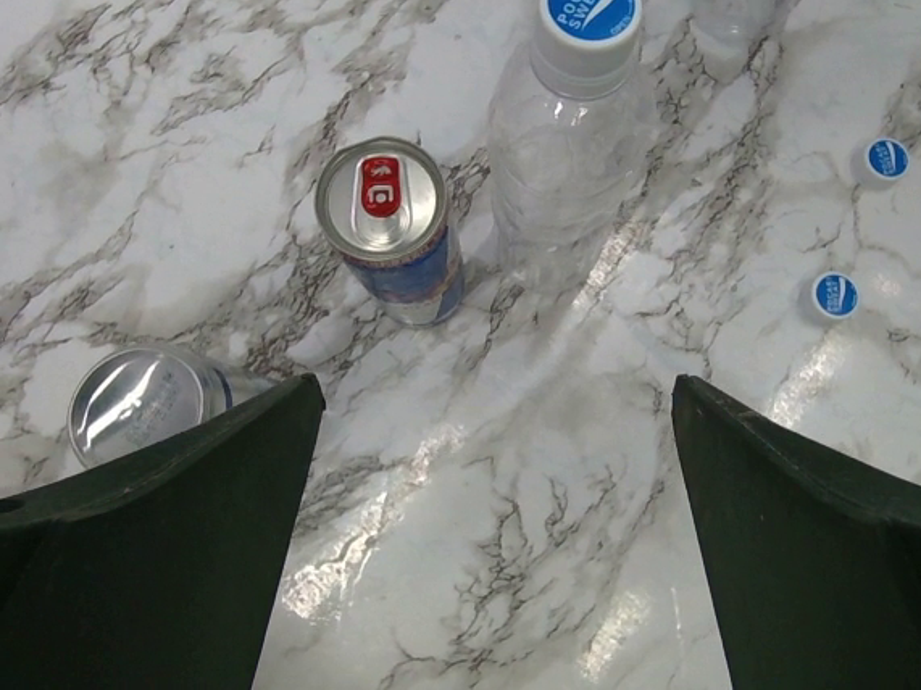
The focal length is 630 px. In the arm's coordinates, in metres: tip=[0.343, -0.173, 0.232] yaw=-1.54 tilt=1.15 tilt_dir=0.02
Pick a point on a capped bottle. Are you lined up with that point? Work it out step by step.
Capped bottle: at (573, 126)
Spot straight below the gripper: (503, 446)
Error right in the picture: about 0.025 m
Error up in the picture: about 0.087 m
Picture right, in the arm's axes = (cos(yaw), sin(yaw)) = (cos(-1.54), sin(-1.54)) = (0.031, -1.000)
Picture up, in the arm's axes = (-sin(yaw), cos(yaw)) = (1.000, 0.031)
Move = error right * picture right + error up * picture up = 0.025 * (0.031, -1.000) + 0.087 * (1.000, 0.031) = (0.088, -0.022) m
New position = tip + move = (0.343, -0.173) + (0.088, -0.022) = (0.431, -0.195) m
Distance to move = sqrt(0.088^2 + (-0.022)^2) = 0.091 m
Lined up (within 0.02 m)? 0.091 >= 0.02, so no
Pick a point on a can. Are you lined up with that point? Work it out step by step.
Can: at (387, 231)
Spot straight below the gripper: (503, 446)
Error right in the picture: about -0.042 m
Error up in the picture: about 0.072 m
Picture right, in the arm's axes = (cos(yaw), sin(yaw)) = (cos(-1.54), sin(-1.54)) = (0.031, -1.000)
Picture up, in the arm's axes = (-sin(yaw), cos(yaw)) = (1.000, 0.031)
Move = error right * picture right + error up * picture up = -0.042 * (0.031, -1.000) + 0.072 * (1.000, 0.031) = (0.071, 0.044) m
New position = tip + move = (0.343, -0.173) + (0.071, 0.044) = (0.414, -0.129) m
Distance to move = sqrt(0.071^2 + 0.044^2) = 0.084 m
Lined up (within 0.02 m)? 0.084 >= 0.02, so no
